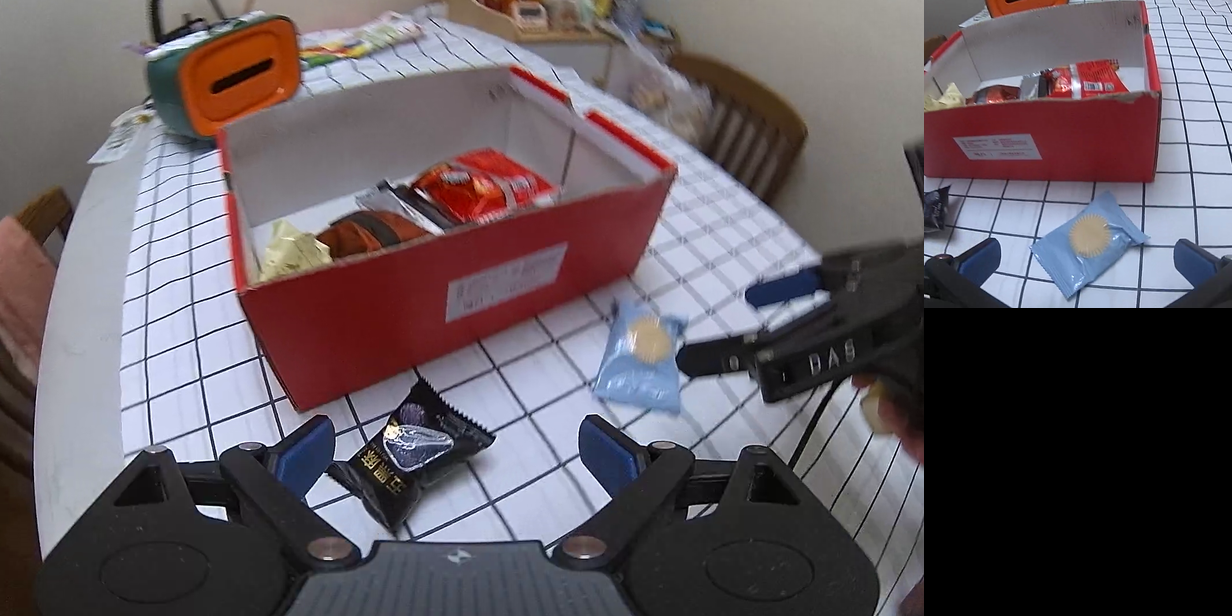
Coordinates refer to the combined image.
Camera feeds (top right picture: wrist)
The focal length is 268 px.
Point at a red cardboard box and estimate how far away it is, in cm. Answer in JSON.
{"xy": [1065, 135], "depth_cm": 20.6}
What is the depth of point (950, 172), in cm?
28.4
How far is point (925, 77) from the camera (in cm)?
27.9
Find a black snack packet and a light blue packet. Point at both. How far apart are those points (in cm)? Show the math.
Black snack packet: pixel (927, 212), depth ≈ 23.3 cm
Light blue packet: pixel (1090, 241), depth ≈ 20.9 cm
Difference across the image ≈ 16.5 cm
Depth difference = 23.3 - 20.9 = 2.4 cm
Distance = √(difference across the image² + depth difference²) = √(16.5² + 2.4²) = 16.7 cm
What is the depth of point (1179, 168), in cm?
25.8
